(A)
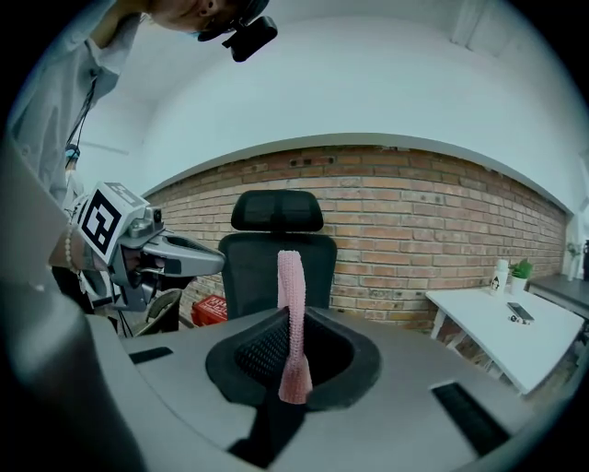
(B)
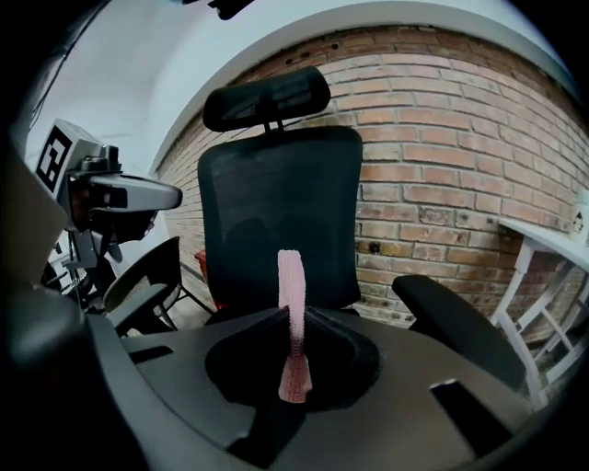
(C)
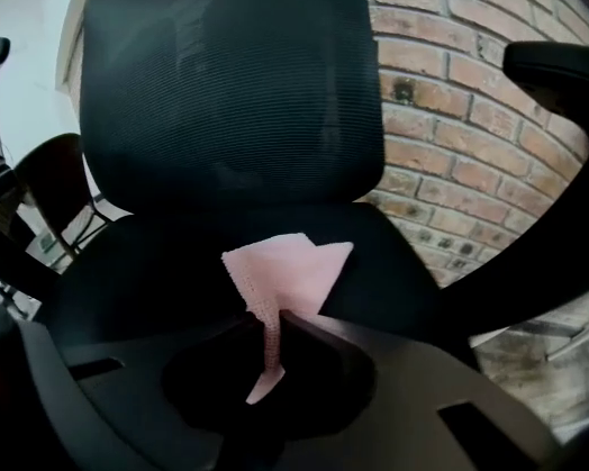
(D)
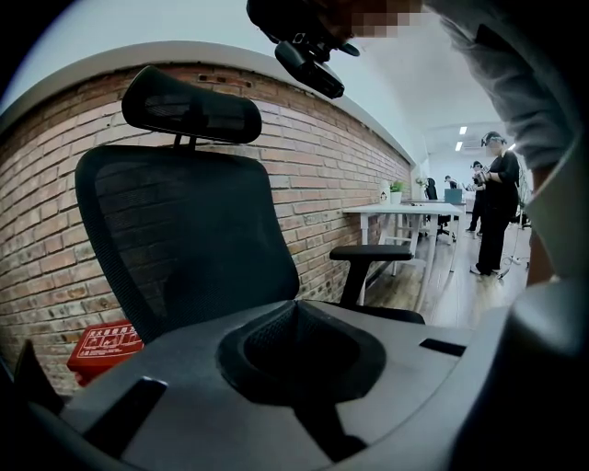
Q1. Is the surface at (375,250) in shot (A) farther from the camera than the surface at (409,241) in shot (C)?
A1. Yes.

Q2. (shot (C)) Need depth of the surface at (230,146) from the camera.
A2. 0.190 m.

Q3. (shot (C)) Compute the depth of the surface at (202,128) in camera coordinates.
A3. 0.169 m.

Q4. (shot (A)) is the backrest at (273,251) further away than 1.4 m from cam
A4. No.

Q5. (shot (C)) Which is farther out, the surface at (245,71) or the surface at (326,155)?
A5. The surface at (326,155).

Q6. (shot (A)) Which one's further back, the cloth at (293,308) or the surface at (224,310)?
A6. The surface at (224,310).

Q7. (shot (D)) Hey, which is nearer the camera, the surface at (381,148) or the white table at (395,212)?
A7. The white table at (395,212).

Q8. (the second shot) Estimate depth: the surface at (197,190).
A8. 0.882 m.

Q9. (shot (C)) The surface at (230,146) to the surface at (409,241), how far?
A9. 0.466 m.

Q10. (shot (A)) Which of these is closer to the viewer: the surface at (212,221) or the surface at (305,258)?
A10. The surface at (305,258).

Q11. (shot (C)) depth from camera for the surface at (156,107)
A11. 0.139 m.

